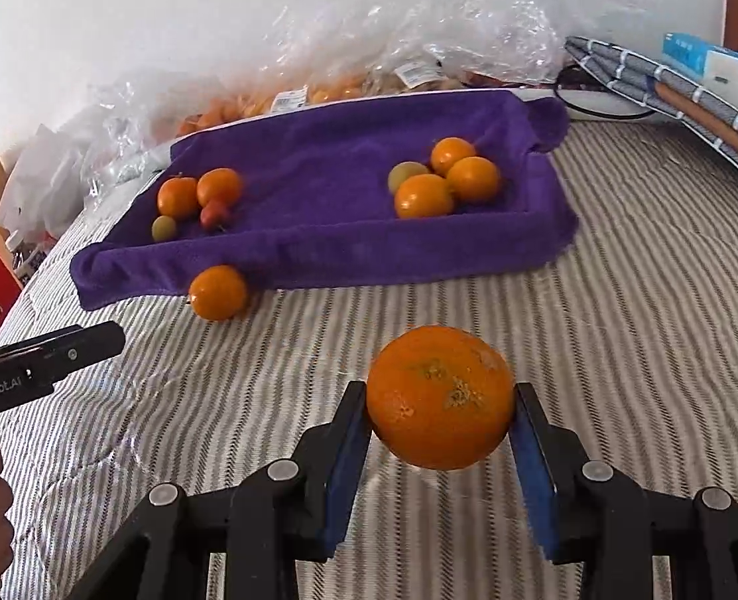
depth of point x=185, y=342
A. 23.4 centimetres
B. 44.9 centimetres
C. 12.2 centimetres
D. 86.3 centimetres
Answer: A
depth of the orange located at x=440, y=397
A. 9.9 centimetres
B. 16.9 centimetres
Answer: A
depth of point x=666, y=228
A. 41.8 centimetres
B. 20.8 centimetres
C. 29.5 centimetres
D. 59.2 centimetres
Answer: B
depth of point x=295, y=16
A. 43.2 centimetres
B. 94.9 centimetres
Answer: A
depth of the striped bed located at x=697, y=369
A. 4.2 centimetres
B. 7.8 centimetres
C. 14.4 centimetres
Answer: C
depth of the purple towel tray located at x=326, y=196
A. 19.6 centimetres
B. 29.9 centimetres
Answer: B
